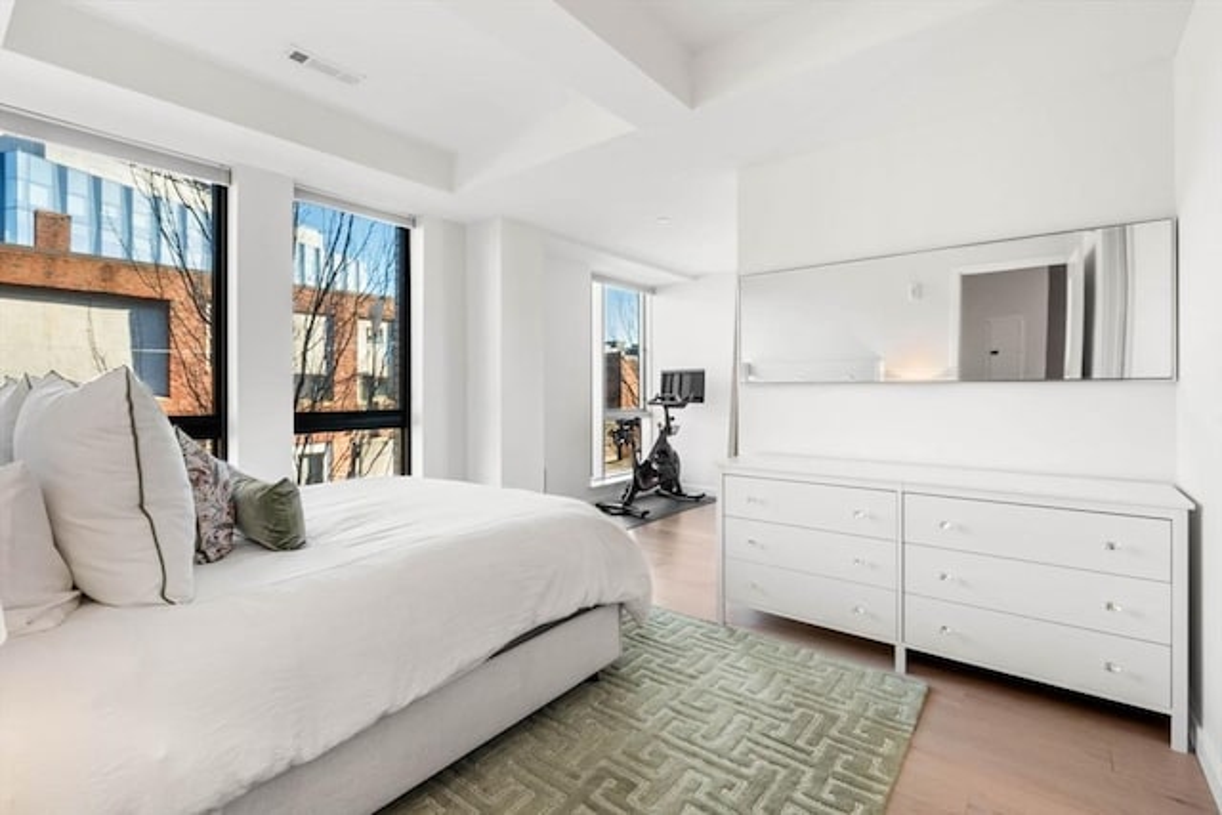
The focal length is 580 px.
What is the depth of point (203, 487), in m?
1.62
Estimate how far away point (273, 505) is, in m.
1.68
